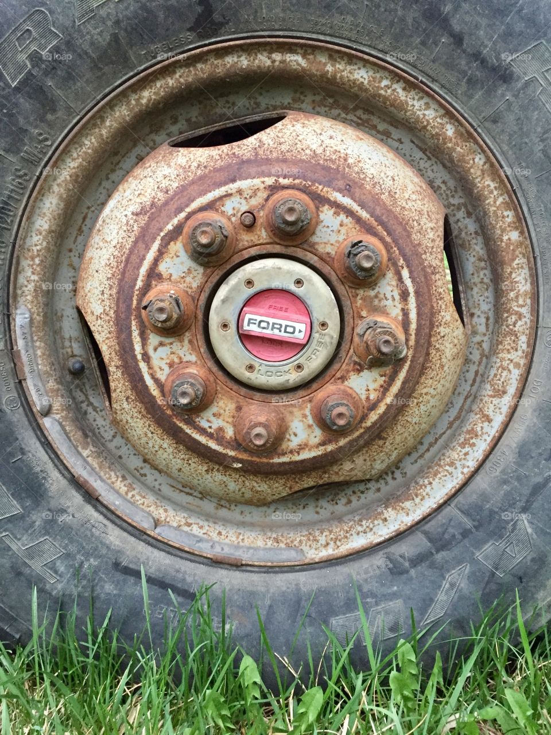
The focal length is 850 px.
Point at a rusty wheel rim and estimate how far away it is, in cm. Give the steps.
Position in the image: (477, 263)
Endpoints: (22, 366), (525, 233)
Size in pixels = √((525 − 22)² + (366 − 233)²) = 520 px
True size ≈ 42.4 cm
Depth = focal length × true size / size in pixels = 850 × 42.4 / 520 = 69.3 cm
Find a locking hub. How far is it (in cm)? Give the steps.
Position in the image: (275, 324)
Endpoints: (263, 389), (285, 258)
Size in pixels = √((285 − 263)² + (389 − 258)²) = 133 px
True size ≈ 10.2 cm
Depth = focal length × true size / size in pixels = 850 × 10.2 / 133 = 65.2 cm
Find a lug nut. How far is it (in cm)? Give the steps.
Position in the image: (167, 309)
Endpoints: (144, 297), (190, 323)
Size in pixels = √((190 − 144)² + (323 − 297)²) = 53 px
True size ≈ 4.0 cm
Depth = focal length × true size / size in pixels = 850 × 4.0 / 53 = 64.2 cm
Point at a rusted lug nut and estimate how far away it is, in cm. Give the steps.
Position in the image: (380, 340)
Endpoints: (356, 333), (406, 349)
Size in pixels = √((406 − 356)² + (349 − 333)²) = 52 px
True size ≈ 4.0 cm
Depth = focal length × true size / size in pixels = 850 × 4.0 / 52 = 65.4 cm
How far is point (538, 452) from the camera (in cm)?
67.5
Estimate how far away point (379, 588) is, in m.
0.679
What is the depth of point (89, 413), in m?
0.719
